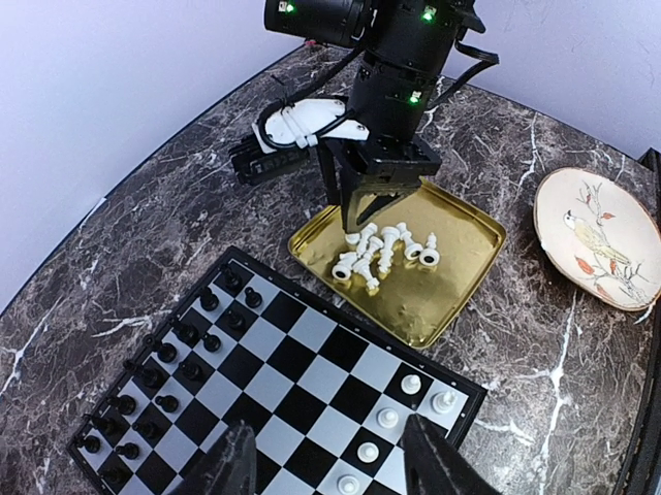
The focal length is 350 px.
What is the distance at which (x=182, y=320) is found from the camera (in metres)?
0.32

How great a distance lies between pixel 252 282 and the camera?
334 millimetres

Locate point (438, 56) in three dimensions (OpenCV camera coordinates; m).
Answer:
(0.076, -0.125, 0.199)

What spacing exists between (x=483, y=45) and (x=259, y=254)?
1.781 feet

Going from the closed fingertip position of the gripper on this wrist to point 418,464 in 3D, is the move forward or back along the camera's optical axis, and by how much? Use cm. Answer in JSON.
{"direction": "back", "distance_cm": 2.0}

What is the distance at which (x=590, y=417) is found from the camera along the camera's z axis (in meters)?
0.24

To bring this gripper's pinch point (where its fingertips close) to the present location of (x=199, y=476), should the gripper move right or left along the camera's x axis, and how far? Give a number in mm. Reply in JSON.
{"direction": "left", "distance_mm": 29}

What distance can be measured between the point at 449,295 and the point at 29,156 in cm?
53.2

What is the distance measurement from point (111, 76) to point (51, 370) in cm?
39.0

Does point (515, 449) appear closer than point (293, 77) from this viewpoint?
Yes

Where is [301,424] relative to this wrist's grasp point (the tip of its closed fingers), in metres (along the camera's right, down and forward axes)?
(-0.019, 0.085, 0.164)

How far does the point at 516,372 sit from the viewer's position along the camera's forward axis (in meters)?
0.27

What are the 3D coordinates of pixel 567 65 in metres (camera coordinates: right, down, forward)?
(0.421, -0.314, 0.449)

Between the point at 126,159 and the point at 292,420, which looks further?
the point at 126,159

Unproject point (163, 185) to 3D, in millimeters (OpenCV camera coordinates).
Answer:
(-217, -87, 449)

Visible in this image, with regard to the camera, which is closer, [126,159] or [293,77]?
[126,159]

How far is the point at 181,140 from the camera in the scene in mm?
504

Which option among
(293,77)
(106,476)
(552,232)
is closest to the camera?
(106,476)

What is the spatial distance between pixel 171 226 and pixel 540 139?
0.53 meters

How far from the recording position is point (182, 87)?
1.665 feet

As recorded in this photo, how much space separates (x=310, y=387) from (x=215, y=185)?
28.4 cm

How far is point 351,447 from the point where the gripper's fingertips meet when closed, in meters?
0.18

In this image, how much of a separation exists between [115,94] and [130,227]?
0.20 m

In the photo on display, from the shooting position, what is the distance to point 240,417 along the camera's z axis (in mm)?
263

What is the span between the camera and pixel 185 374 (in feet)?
0.92

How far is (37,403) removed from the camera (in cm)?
28.4

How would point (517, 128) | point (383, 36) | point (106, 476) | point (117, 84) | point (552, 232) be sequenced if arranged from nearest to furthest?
point (383, 36) < point (106, 476) < point (552, 232) < point (117, 84) < point (517, 128)
